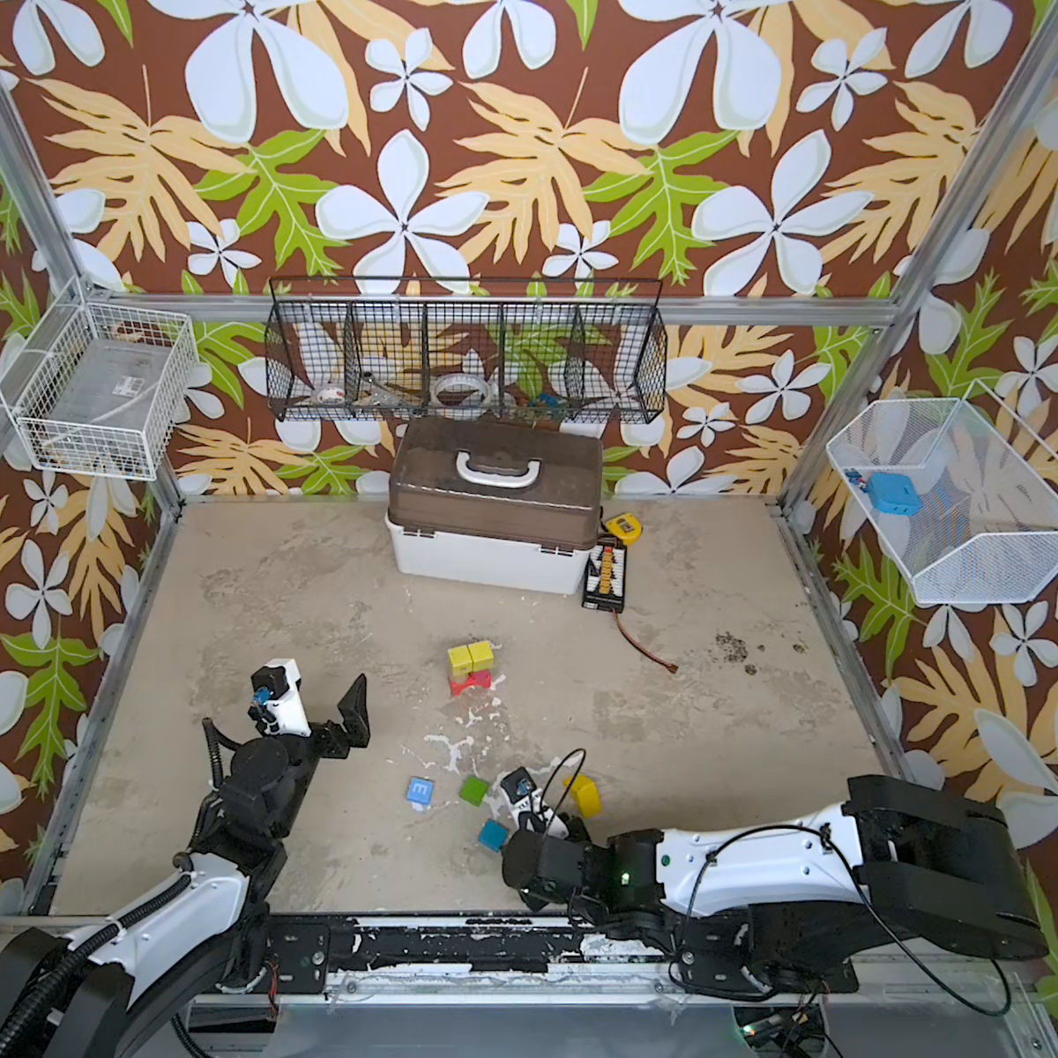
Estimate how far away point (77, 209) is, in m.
0.854
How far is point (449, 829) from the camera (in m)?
0.853
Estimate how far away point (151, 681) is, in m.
1.007
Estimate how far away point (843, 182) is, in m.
0.833
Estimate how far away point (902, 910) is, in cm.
42.0
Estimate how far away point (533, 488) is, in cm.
96.8
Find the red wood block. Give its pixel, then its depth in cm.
(474, 678), 95.5 cm
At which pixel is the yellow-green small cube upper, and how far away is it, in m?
(481, 654), 0.919 m
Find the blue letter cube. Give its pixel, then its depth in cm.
(420, 788), 87.0 cm
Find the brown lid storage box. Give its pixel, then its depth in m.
(508, 505), 0.935 m
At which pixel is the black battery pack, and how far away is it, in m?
(603, 572), 1.095 m
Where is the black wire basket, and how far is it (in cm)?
(353, 347), 98.3 cm
